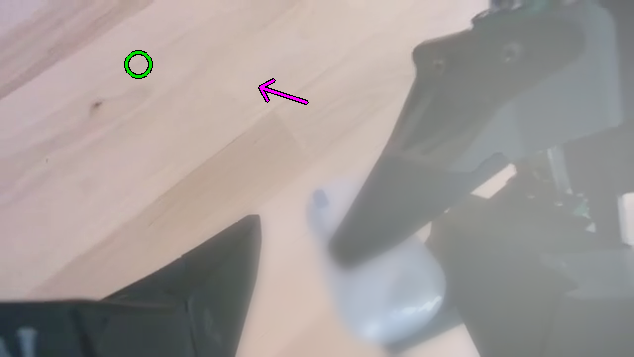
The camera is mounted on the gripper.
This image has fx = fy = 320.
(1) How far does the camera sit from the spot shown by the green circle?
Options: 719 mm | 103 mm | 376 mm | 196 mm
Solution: 196 mm
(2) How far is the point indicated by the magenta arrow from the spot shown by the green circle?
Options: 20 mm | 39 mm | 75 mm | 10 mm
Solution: 75 mm
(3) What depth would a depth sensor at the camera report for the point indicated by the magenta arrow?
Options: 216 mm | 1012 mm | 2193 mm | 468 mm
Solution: 216 mm
